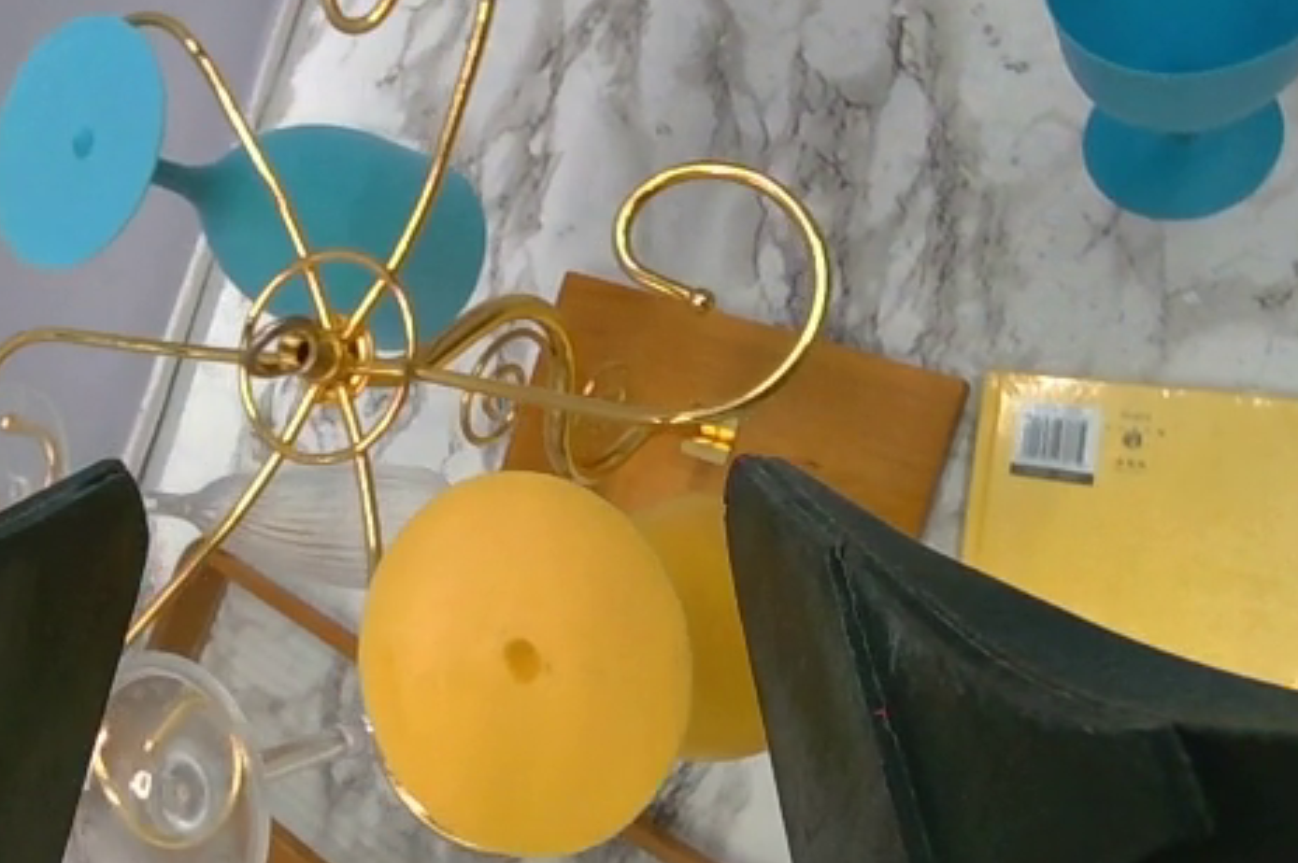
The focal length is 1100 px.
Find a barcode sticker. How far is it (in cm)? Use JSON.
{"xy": [1058, 435], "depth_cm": 46.9}
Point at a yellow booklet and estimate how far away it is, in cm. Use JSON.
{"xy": [1195, 525], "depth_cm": 43.8}
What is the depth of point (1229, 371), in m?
0.45
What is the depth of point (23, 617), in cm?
11.0
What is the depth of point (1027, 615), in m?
0.09
